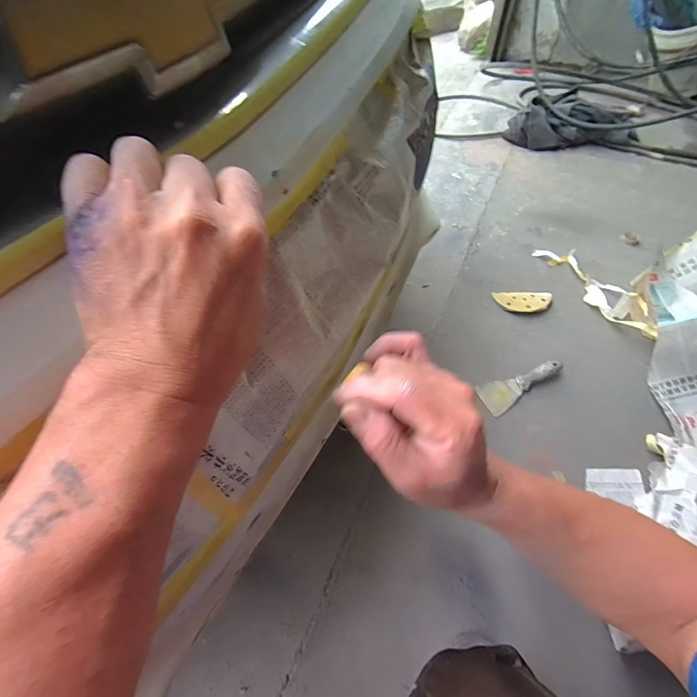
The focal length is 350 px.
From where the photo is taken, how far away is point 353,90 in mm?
300

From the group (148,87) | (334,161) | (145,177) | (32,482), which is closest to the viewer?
(32,482)

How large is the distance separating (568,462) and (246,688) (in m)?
0.68

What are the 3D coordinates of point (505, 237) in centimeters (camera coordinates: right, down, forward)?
(44.8, -31.7, 99.1)

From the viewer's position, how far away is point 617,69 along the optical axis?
4.235ft

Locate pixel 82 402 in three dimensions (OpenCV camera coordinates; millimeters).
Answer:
(-107, 22, 140)

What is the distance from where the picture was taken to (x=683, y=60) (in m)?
1.06

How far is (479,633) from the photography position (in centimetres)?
55.8

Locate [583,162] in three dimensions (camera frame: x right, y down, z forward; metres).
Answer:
(0.742, -0.586, 1.097)

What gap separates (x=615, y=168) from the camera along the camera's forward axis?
102.7 cm

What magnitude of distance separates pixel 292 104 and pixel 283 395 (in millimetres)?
222

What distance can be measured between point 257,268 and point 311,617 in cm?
63.2

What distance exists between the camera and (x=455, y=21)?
5.330 ft

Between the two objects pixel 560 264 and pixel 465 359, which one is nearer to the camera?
pixel 465 359

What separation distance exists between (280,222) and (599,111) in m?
1.35

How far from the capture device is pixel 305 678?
53.5 centimetres

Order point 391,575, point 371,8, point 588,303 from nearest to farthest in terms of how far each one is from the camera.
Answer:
point 371,8, point 391,575, point 588,303

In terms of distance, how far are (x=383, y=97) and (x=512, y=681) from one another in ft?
1.81

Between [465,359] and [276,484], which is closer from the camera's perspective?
[276,484]

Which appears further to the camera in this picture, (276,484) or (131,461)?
(276,484)

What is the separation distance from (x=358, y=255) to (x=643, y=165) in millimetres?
1320

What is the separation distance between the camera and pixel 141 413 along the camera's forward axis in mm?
143

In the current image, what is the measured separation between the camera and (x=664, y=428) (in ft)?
2.33
